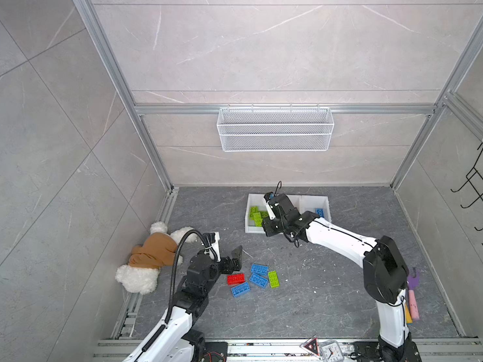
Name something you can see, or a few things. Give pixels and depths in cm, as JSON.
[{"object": "red lego brick", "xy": [232, 279], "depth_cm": 89.3}, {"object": "green lego brick upright", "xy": [274, 279], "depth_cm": 90.4}, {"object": "blue lego brick", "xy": [256, 279], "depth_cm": 89.2}, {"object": "blue lego brick", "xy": [237, 291], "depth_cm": 87.2}, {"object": "blue lego brick", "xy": [263, 270], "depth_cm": 91.8}, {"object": "white brown plush toy", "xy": [155, 254], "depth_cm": 88.7}]
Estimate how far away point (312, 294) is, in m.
0.881
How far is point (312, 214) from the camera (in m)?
0.681
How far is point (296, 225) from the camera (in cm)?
66.0
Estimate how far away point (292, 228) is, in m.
0.670
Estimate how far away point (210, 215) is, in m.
1.110
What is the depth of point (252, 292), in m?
0.883
